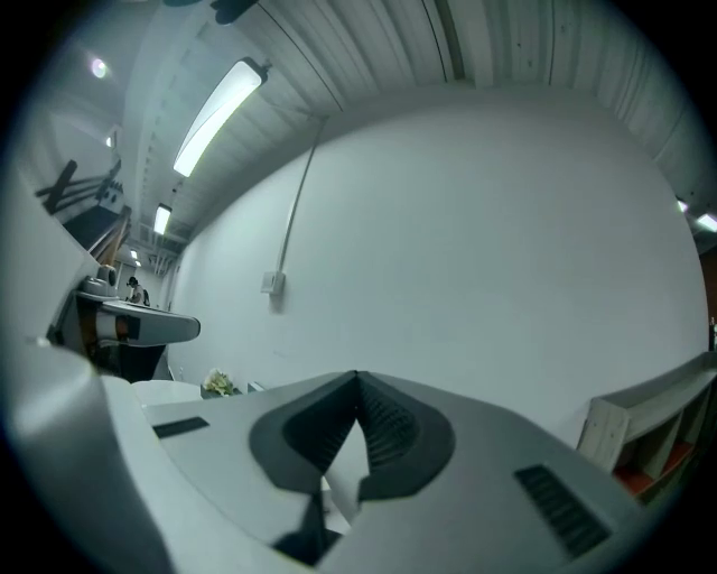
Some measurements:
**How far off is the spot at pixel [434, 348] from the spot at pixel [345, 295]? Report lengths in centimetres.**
28.0

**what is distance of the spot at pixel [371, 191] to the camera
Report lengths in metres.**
0.550

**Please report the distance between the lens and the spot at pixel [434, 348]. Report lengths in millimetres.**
358

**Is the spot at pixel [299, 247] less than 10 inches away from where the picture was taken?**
No

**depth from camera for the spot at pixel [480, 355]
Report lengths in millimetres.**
309

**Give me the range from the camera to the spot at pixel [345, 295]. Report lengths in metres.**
0.498

